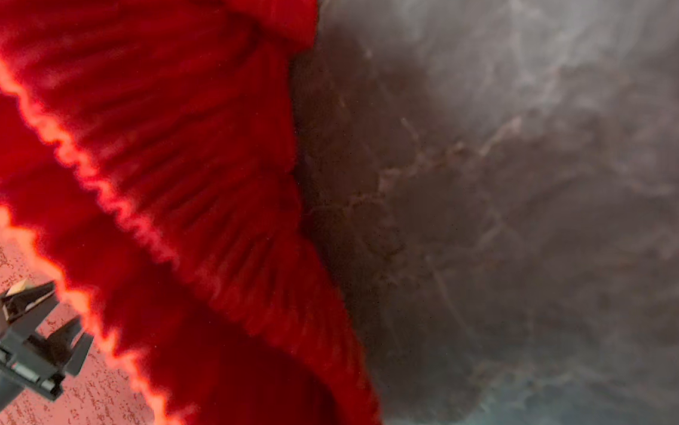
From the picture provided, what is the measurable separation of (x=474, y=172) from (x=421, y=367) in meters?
0.048

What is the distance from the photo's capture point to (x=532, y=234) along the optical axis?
6.1cm

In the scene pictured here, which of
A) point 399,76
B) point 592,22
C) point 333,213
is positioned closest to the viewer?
point 592,22

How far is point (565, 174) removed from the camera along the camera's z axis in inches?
2.12

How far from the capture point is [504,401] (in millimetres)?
78

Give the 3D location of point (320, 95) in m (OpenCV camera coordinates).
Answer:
(-0.004, -0.023, 0.083)

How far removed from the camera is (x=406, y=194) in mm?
76

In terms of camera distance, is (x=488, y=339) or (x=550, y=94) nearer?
(x=550, y=94)

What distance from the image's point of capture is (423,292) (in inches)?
3.27

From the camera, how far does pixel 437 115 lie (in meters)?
0.064

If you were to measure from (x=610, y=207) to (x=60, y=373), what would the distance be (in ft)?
1.702

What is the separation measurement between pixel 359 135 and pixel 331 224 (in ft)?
0.084

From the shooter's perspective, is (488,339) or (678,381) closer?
(678,381)

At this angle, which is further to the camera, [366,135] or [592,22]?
[366,135]

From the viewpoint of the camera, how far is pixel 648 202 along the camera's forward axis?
1.91 inches

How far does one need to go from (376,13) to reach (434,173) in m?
0.027

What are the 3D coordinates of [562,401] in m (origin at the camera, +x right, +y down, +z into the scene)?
(0.036, 0.029, 0.068)

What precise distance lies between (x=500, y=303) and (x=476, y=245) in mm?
10

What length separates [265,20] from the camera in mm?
73

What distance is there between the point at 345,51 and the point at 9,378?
0.486m

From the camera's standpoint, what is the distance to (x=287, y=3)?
7.2 cm

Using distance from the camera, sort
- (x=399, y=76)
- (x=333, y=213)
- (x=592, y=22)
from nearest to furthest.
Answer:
(x=592, y=22), (x=399, y=76), (x=333, y=213)

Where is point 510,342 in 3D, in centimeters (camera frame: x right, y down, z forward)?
(2.9, 2.1, 7.2)
